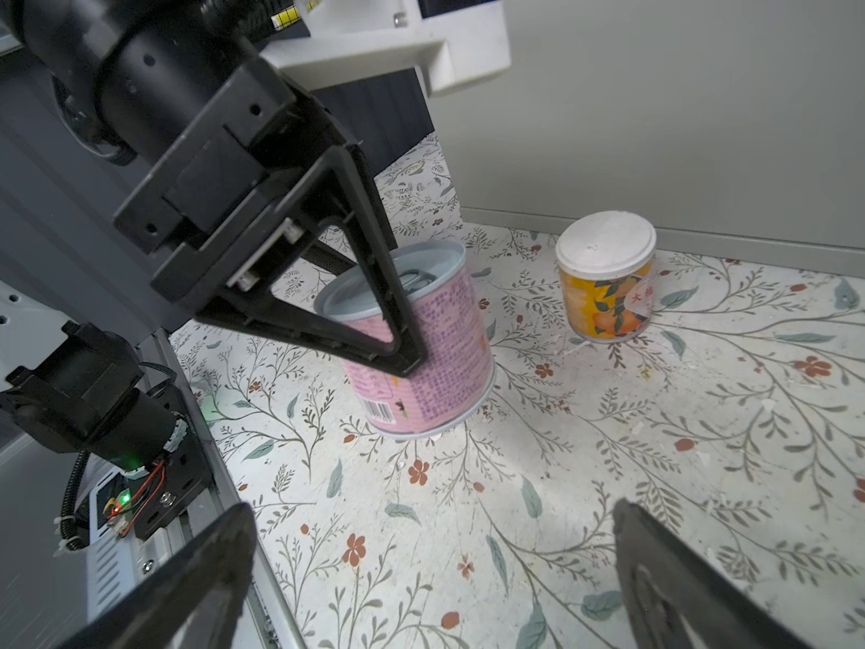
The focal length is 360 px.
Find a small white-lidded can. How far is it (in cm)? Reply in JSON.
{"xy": [605, 246], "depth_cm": 25.5}
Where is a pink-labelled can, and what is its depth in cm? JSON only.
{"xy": [418, 406], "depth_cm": 15.9}
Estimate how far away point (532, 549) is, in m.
0.214
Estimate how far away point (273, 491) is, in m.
0.309
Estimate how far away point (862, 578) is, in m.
0.162
